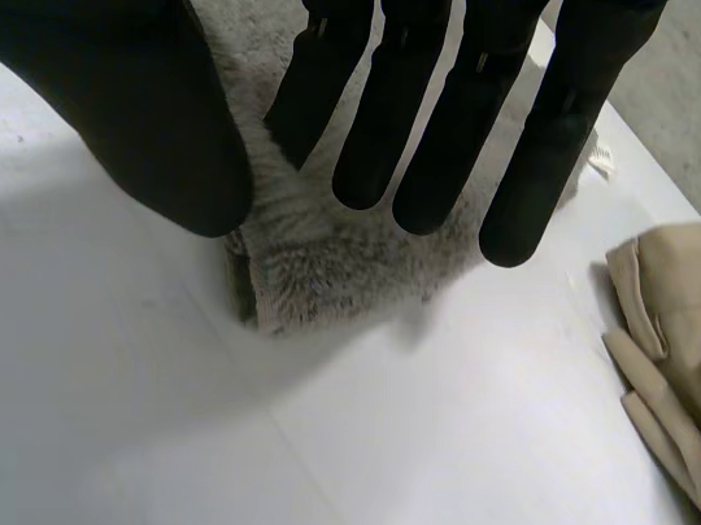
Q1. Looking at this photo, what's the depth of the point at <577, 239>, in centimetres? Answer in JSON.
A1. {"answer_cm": 27.1}

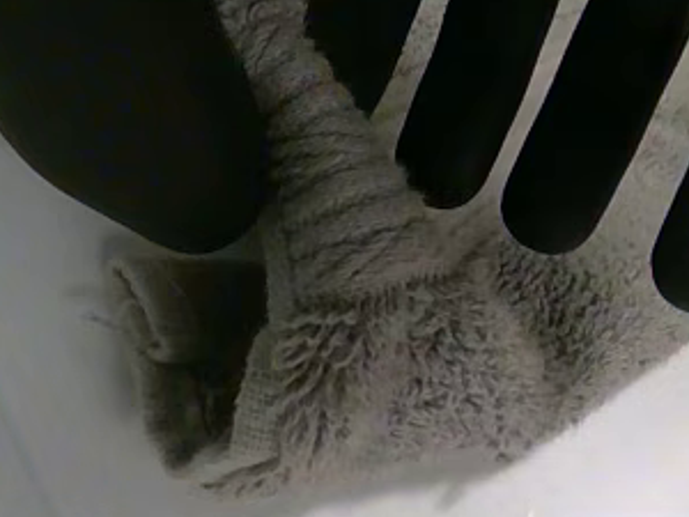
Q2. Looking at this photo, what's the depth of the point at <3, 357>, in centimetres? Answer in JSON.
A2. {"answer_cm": 11.3}

